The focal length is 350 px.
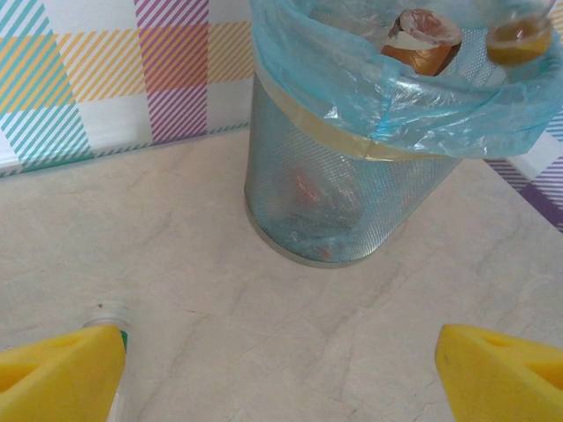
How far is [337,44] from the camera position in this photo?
21.6cm

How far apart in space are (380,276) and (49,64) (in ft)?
1.550

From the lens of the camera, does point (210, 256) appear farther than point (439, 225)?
No

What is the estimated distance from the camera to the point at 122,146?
0.513 metres

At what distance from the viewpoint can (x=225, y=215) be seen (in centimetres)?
46.9

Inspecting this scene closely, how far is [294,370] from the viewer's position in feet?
1.204

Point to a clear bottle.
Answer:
[114,315]

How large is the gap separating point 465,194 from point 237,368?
1.531 ft

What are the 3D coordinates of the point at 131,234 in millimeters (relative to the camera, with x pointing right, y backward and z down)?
(-186, -425, 29)

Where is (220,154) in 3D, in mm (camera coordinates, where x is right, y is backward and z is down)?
(-94, -535, -88)

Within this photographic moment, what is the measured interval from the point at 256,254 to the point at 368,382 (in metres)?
0.194

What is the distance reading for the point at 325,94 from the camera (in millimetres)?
236

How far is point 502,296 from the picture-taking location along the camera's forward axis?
1.567 feet

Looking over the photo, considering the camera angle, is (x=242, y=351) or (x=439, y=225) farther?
(x=439, y=225)

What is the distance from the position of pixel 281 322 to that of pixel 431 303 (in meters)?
0.202

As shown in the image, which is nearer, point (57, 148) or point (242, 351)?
point (242, 351)

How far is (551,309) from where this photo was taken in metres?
0.480

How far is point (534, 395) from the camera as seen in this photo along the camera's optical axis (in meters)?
0.060

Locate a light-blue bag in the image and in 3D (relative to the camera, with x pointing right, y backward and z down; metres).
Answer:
(353, 78), at (0.045, -0.219, -0.084)
